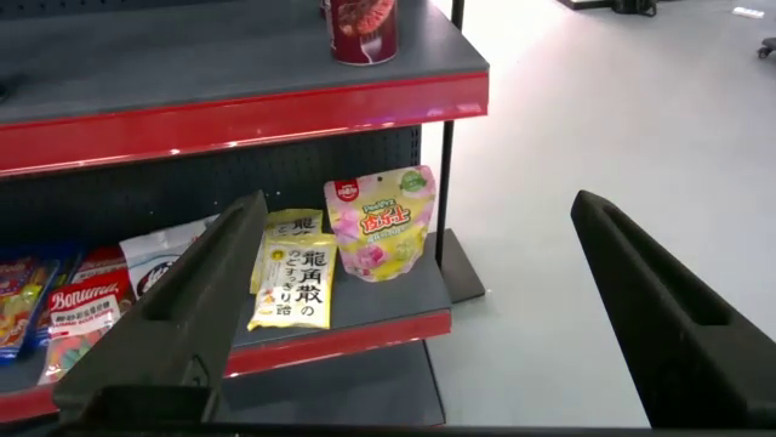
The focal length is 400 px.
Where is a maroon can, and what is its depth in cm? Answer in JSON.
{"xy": [361, 23], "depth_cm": 34.7}
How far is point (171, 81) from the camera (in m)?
0.360
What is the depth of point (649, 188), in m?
1.723
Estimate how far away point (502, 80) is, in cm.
230.1
